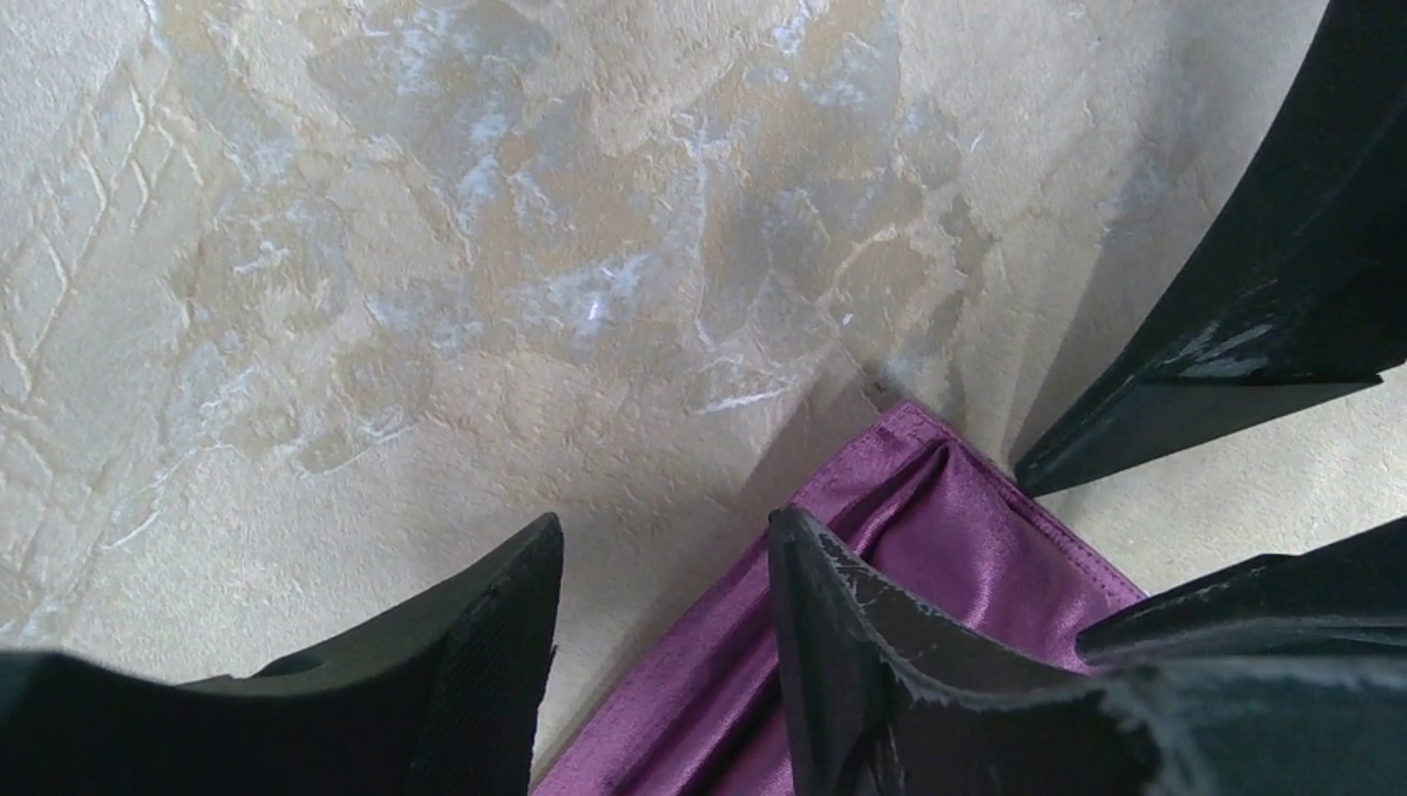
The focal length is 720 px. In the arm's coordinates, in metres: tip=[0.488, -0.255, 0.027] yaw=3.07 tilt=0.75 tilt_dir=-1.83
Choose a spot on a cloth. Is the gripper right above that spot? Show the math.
Cloth: at (681, 737)
Where the gripper would land: (671, 513)
Error right in the picture: about 0.002 m
Error up in the picture: about -0.051 m
Picture right, in the arm's axes = (cos(yaw), sin(yaw)) = (cos(3.07), sin(3.07)) = (-0.997, 0.072)
Picture up, in the arm's axes = (-sin(yaw), cos(yaw)) = (-0.072, -0.997)
Move = error right * picture right + error up * picture up = 0.002 * (-0.997, 0.072) + (-0.051) * (-0.072, -0.997) = (0.002, 0.051) m
Target = tip + move = (0.488, -0.255) + (0.002, 0.051) = (0.490, -0.204) m
Distance to move = sqrt(0.002^2 + 0.051^2) = 0.051 m
Lined up (within 0.02 m)? 0.051 >= 0.02, so no
